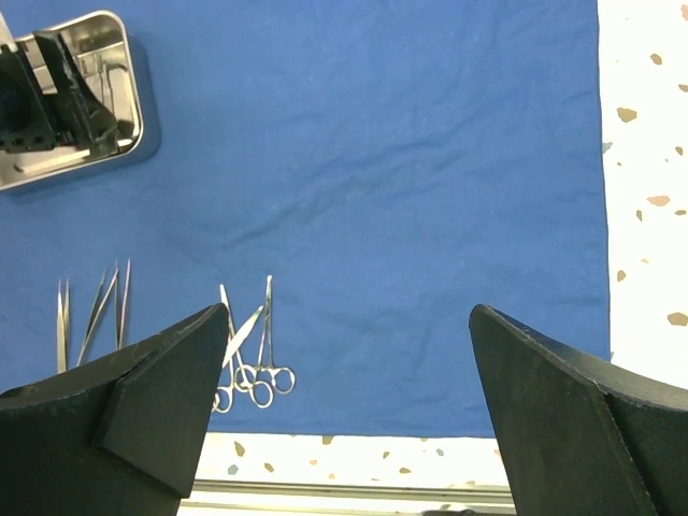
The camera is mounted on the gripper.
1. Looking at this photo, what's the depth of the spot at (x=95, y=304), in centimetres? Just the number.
49.0
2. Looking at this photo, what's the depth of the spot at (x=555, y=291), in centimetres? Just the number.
40.9
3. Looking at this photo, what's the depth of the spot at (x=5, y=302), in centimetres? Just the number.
51.1
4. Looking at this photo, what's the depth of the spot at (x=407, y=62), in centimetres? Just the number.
43.5
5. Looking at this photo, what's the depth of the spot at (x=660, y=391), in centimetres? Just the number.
7.2
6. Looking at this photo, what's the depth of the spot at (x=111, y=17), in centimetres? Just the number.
44.7
